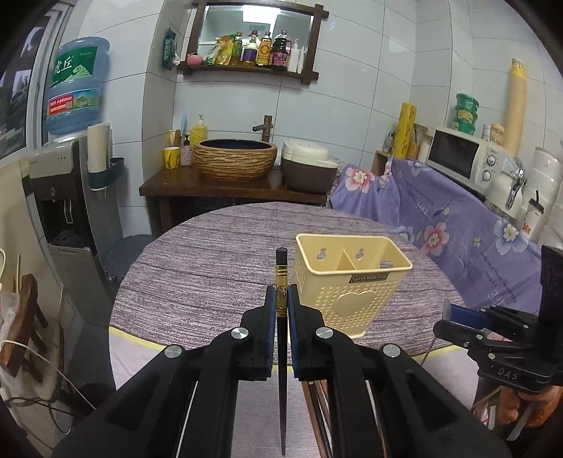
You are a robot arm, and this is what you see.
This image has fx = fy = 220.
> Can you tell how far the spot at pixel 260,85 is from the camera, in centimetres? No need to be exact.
97 centimetres
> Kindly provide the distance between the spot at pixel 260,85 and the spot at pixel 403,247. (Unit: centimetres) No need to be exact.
106 centimetres
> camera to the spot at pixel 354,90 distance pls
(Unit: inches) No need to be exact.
41 inches
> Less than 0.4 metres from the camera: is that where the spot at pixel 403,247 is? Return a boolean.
False
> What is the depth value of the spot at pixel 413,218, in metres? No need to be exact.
0.93 metres
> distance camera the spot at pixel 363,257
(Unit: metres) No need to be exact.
0.30 metres
